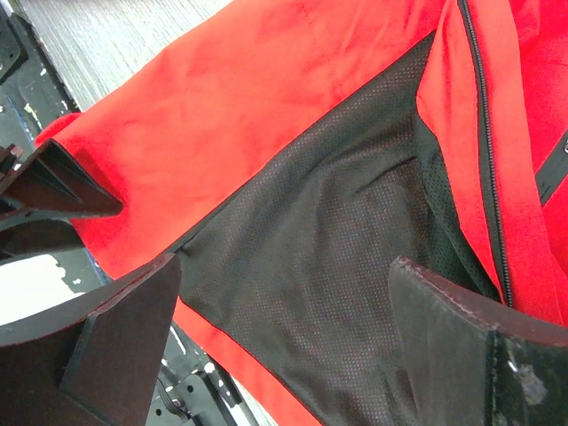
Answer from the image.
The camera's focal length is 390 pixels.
Question: Looking at this photo, is the zip teeth seen at (490,151) or the spot at (413,43) farther from where the picture was taken?
Answer: The spot at (413,43), it's more distant.

Question: Which one is more in the foreground, the spot at (545,331) or the spot at (301,326)?
Answer: The spot at (545,331), it seems.

Question: Roughly how much farther back than the spot at (450,40) is the spot at (334,271) (inches)? Roughly is fine.
Answer: Estimated 3 inches.

Question: Please determine how far apart the zip teeth seen at (490,151) and the spot at (21,256) are. (in inches) Roughly is fine.
Answer: roughly 14 inches

